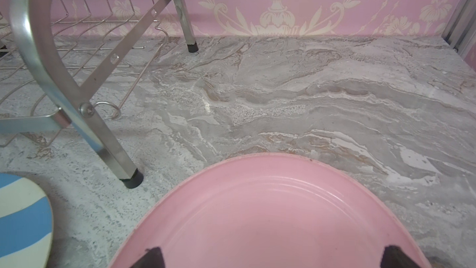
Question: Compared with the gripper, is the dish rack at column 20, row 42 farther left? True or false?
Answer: true

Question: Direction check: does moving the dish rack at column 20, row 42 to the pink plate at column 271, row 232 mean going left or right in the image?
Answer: right

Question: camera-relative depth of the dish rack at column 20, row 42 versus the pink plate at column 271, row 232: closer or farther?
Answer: closer

